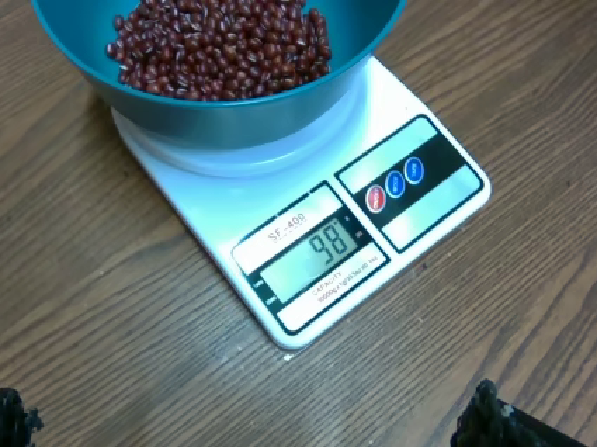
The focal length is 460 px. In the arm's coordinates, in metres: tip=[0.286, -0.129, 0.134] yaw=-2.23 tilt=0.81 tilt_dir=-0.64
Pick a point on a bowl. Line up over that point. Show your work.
Bowl: at (221, 85)
Where the gripper would land: (254, 420)
Offset right in the image ~ -0.017 m
Offset up in the image ~ 0.160 m
Image right, in the arm's axes = (cos(yaw), sin(yaw)) = (cos(-2.23), sin(-2.23)) = (-0.612, -0.790)
Image up, in the arm's axes = (-sin(yaw), cos(yaw)) = (0.790, -0.612)
Move = offset right * image right + offset up * image up = -0.017 * (-0.612, -0.790) + 0.160 * (0.790, -0.612) = (0.137, -0.084) m
Target = tip + move = (0.286, -0.129) + (0.137, -0.084) = (0.423, -0.213) m
Length of the move = sqrt(0.137**2 + (-0.084)**2) = 0.161 m
Lined up before moving (within 0.02 m)? 0.161 >= 0.02, so no
